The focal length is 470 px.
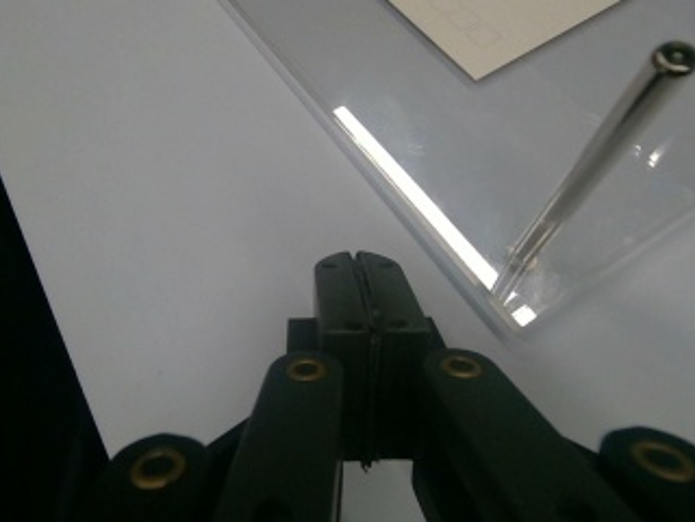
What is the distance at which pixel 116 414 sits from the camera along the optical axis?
127mm

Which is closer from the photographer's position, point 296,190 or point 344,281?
point 344,281

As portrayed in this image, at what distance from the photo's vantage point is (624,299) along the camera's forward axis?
140mm

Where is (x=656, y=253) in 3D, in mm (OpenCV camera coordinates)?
(91, -2, 145)

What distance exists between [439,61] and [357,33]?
0.035 meters

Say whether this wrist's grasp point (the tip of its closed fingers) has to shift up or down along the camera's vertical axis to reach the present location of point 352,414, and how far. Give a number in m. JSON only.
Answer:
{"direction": "down", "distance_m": 0.019}

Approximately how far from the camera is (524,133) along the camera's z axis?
0.537ft

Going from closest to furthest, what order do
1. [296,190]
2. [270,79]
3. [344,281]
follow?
[344,281] → [296,190] → [270,79]

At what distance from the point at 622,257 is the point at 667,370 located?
0.033 metres

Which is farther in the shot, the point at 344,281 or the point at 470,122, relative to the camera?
the point at 470,122

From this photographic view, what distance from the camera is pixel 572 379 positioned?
13.1cm

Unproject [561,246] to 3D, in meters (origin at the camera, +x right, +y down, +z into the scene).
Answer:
(0.064, -0.004, 0.147)

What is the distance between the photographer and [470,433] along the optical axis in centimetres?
5.9

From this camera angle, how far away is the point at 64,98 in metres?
0.176

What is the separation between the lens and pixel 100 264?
5.69 inches

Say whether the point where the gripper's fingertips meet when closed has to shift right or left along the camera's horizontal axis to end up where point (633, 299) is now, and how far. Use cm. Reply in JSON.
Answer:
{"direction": "right", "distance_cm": 8.1}

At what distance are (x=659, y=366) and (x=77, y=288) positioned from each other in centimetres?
16.9

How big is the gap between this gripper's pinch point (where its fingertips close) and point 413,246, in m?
0.042

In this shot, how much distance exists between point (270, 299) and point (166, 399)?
0.133 ft

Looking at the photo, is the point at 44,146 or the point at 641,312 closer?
the point at 641,312

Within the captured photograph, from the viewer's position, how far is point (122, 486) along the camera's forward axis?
5.0 centimetres

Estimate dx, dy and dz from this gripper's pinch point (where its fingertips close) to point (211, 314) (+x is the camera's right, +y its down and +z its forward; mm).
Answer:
(-41, 9, 25)

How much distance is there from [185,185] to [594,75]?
0.489ft

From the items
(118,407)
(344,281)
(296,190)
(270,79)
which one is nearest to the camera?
(344,281)

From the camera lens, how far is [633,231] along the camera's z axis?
14.8 cm

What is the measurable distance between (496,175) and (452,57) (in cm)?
5.3

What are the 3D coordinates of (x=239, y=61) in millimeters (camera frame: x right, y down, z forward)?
(-42, -78, 182)
